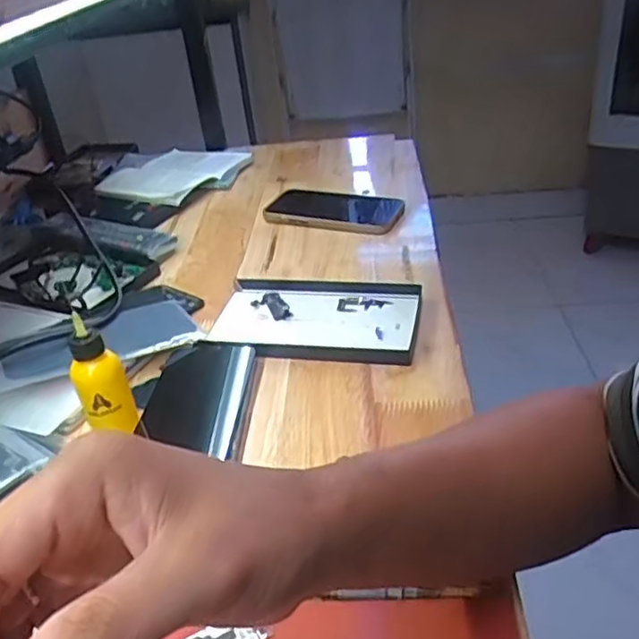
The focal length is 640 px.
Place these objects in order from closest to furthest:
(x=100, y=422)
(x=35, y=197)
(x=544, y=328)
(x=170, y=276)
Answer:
(x=100, y=422) → (x=170, y=276) → (x=35, y=197) → (x=544, y=328)

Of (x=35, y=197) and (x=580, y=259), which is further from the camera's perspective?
(x=580, y=259)

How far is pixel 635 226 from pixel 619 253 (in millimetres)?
86

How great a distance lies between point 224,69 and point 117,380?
1.490m

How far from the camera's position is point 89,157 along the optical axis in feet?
3.102

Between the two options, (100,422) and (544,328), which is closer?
(100,422)

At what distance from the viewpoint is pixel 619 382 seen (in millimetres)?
356

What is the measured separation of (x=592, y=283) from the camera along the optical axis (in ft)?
5.171

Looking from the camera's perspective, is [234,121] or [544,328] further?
[234,121]

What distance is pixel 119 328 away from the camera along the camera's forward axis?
576mm

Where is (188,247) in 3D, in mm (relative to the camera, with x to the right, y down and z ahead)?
(-147, -81, 716)

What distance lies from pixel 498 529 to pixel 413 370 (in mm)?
206

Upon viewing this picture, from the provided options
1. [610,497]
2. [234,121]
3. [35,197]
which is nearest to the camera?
[610,497]

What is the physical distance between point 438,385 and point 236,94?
1.486 meters

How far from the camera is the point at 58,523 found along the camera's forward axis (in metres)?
0.184

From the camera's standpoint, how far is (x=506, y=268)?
5.420 ft

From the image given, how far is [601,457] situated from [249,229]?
0.499m

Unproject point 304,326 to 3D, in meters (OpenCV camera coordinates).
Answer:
(-0.013, 0.006, 0.582)

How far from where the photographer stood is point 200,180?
2.715ft

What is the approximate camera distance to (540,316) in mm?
1563

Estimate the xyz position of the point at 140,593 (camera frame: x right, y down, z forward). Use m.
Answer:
(-0.046, 0.070, 0.164)

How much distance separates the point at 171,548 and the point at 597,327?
1570mm

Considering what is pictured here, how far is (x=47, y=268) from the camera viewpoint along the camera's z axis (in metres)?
0.680
